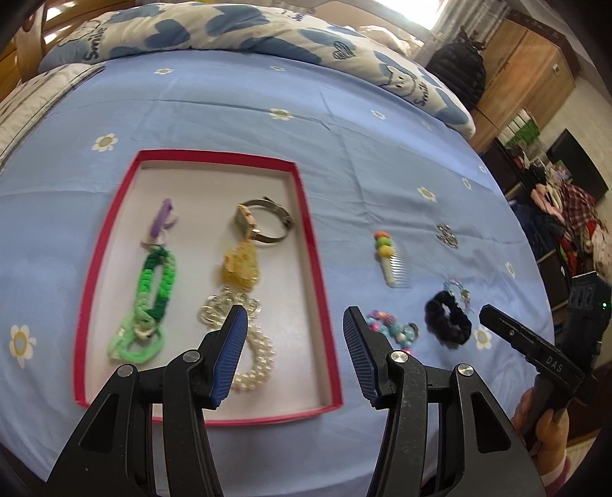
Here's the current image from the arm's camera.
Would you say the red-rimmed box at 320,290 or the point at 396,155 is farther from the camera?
point at 396,155
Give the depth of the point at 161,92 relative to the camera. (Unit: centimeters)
34.4
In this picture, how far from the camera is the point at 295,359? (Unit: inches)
7.7
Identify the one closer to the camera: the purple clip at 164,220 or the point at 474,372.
point at 474,372
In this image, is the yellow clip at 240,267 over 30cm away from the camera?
no
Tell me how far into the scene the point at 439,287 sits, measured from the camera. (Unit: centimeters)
30.5
